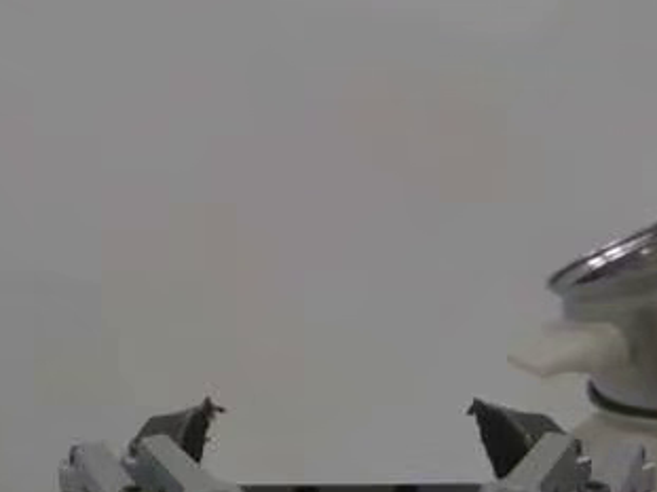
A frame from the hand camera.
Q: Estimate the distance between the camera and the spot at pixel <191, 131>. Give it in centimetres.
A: 66.5
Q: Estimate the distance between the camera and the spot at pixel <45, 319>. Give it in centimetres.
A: 69.0
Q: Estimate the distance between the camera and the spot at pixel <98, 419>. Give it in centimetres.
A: 69.5
